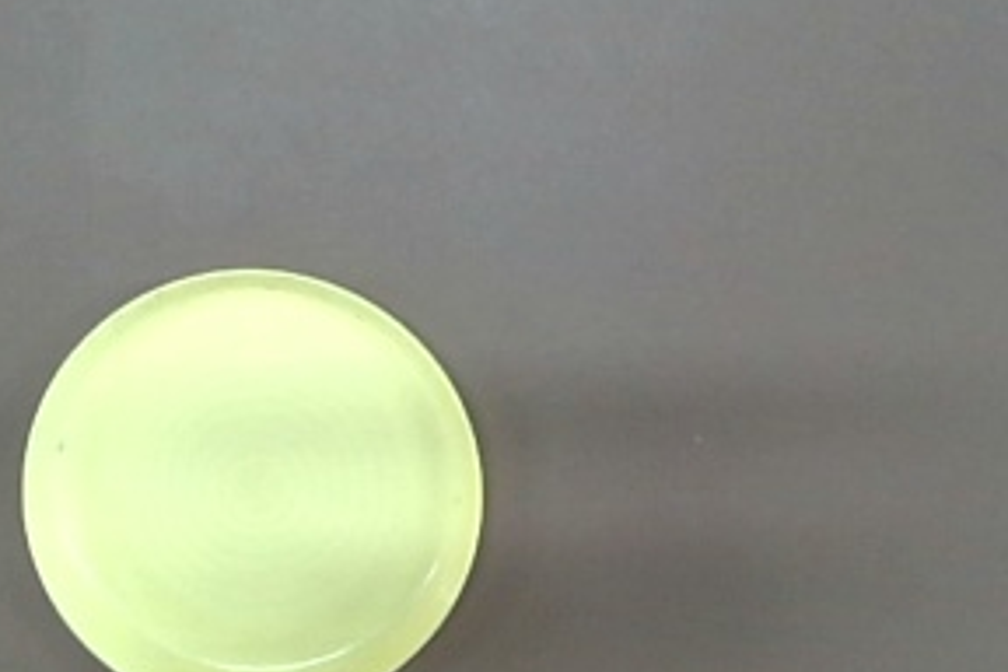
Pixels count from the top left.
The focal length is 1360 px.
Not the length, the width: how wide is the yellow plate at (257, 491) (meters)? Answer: 0.19 meters
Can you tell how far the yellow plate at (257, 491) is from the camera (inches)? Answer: 22 inches
